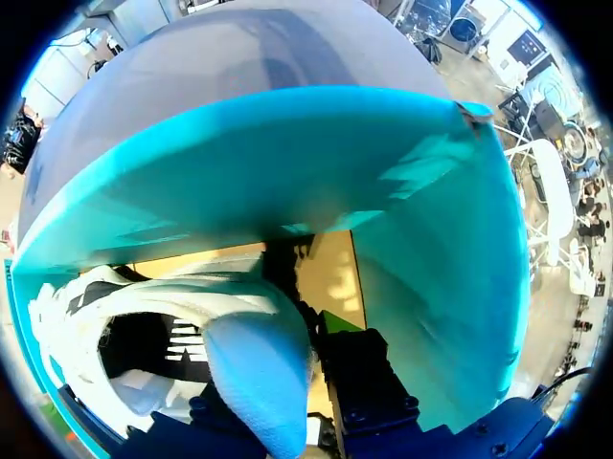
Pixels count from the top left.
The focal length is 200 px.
<question>What is the distance between the camera and the point at 430,295? (Unit: millimetres) Say it as you would aloud.</question>
<answer>Sixty-seven millimetres</answer>
<question>Does the point at 383,290 or the point at 400,258 sit farther from the camera?</question>
<answer>The point at 383,290</answer>
<question>Can you measure the point at 383,290 to the point at 400,258? (Unit: millimetres) Say it as you would aloud.</question>
<answer>Thirty-three millimetres</answer>
<question>Answer this for the image: the point at 440,318 closer to the camera than the point at 373,270? Reply YES or NO.</question>
<answer>YES</answer>
<question>In three-dimensional space, how far apart are the point at 430,295 and the point at 415,353? (Unit: millimetres) Say it as you would aloud.</question>
<answer>Thirty-eight millimetres</answer>
<question>Give me the range from the camera to the point at 415,353. (Unit: millimetres) Say it as you would aloud.</question>
<answer>Seventy-eight millimetres</answer>
<question>Give me the depth of the point at 366,222. (Unit: millimetres) Say it as you would aloud.</question>
<answer>One hundred twenty-nine millimetres</answer>
